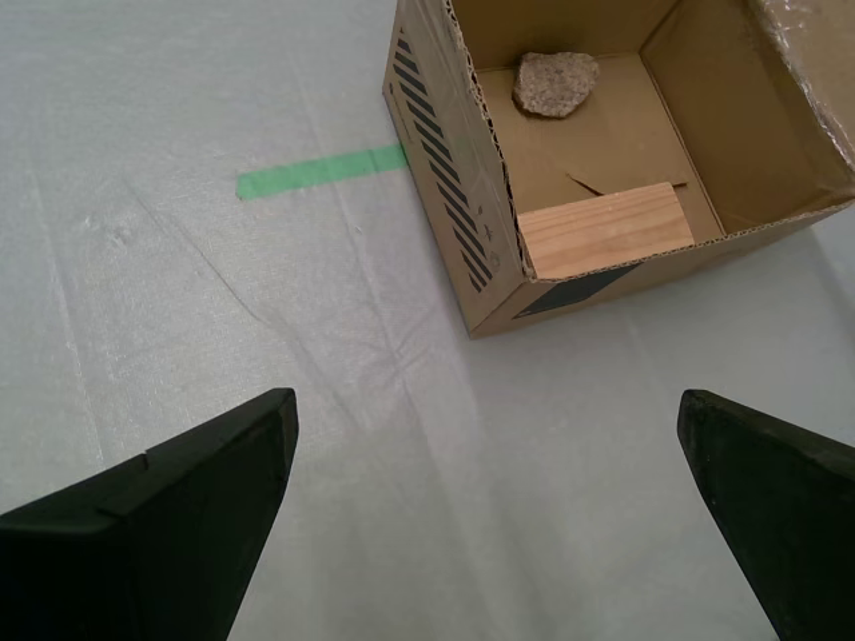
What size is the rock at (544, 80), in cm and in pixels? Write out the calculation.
True size ≈ 5.6 cm
Edges: (517, 75), (590, 90)
Size in pixels = √((590 - 517)² + (90 - 75)²) = 75 px
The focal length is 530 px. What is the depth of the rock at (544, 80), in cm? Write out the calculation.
Depth = focal length · true size / size in pixels = 530 · 5.6 / 75 = 39.6 cm
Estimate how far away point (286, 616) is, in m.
0.271
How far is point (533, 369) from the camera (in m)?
0.337
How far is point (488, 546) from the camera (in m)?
0.303
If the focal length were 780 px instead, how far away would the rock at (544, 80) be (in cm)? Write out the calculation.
Depth = focal length · true size / size in pixels = 780 · 5.6 / 75 = 58.2 cm
